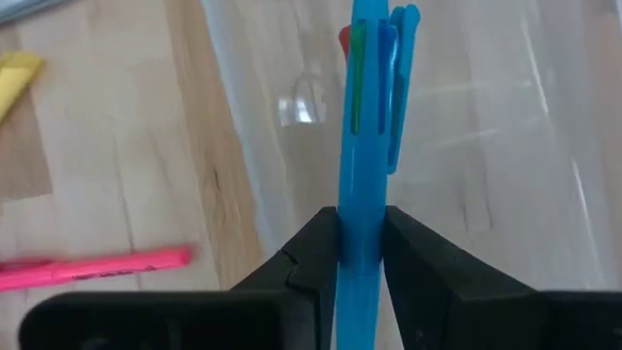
Should someone push the pink marker located at (24, 273) leftward, as the camera sees it, to bring it within the gripper's reach?
Answer: No.
Using column numbers that increase to the right, is the column of the yellow highlighter located at (9, 75) the smaller number compared with the blue pen located at (382, 32)?
Answer: Yes.
Interpolating halfway from the blue pen located at (382, 32) toward the pink marker located at (24, 273), is the new point to the left or right of where you started?
Answer: Left.
If a pan meant to centre the yellow highlighter located at (9, 75) went the right way but far too far, which edge of the view would the yellow highlighter located at (9, 75) drift toward, left or right?
Answer: Right.
